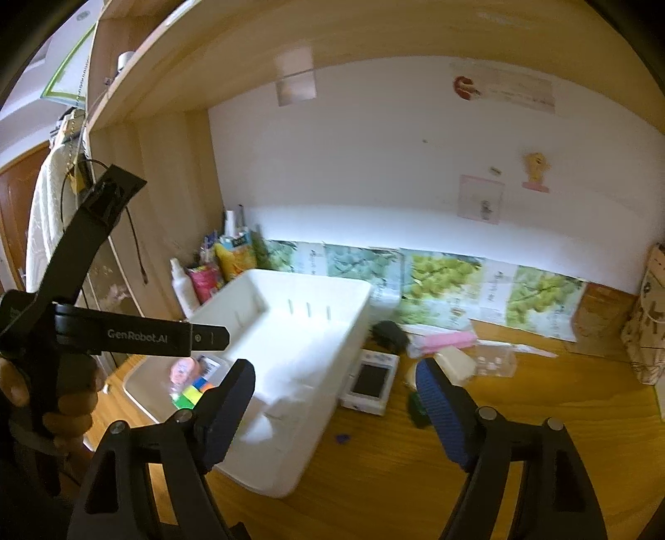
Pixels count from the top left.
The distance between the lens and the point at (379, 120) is 336mm.
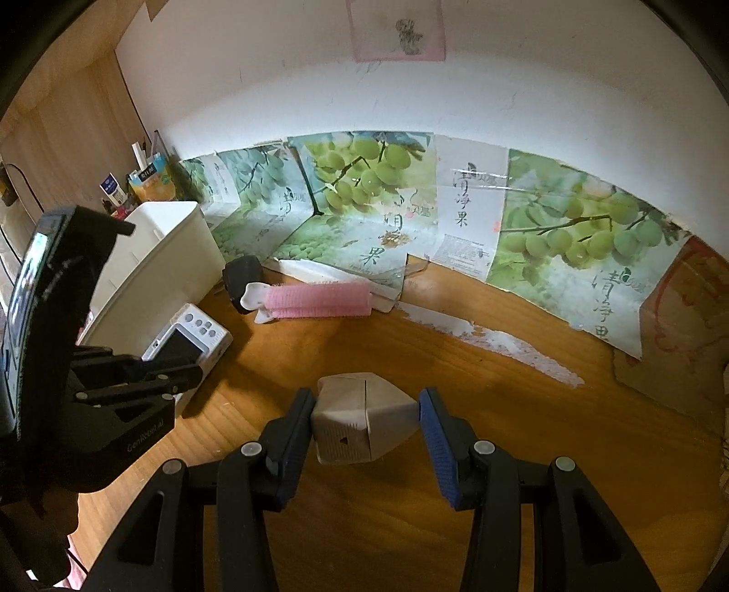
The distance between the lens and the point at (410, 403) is 108mm.
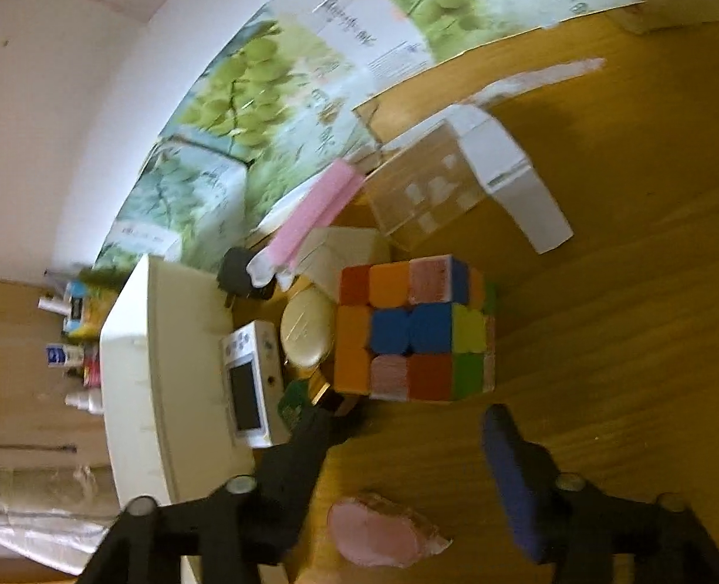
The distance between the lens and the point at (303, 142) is 290mm.
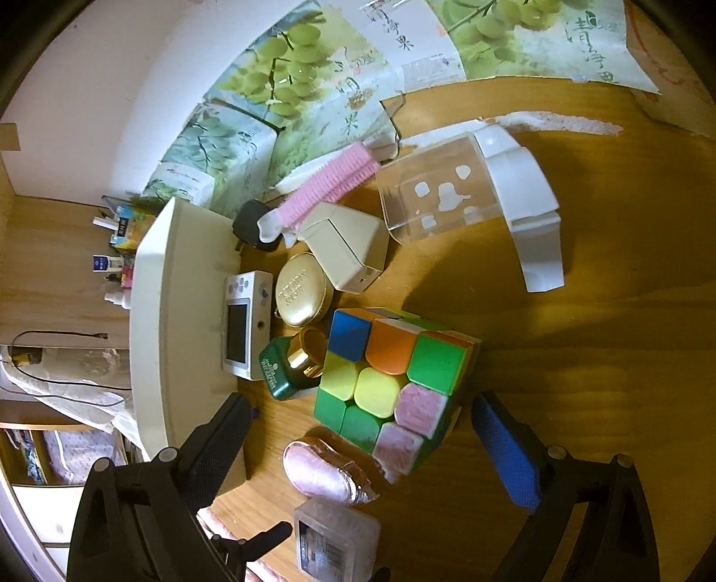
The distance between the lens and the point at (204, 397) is 217mm.
